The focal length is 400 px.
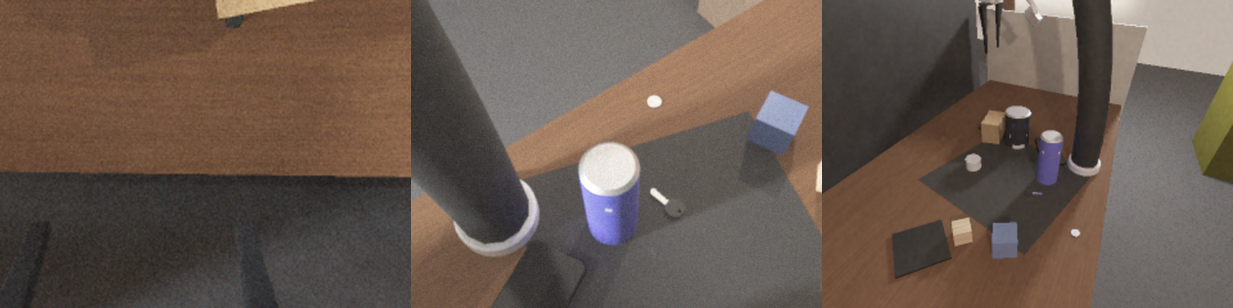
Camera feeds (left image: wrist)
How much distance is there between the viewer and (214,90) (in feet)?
1.278

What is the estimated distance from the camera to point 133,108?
39.9 cm

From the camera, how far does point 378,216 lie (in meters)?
0.517

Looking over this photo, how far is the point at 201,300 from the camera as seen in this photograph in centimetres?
41.5
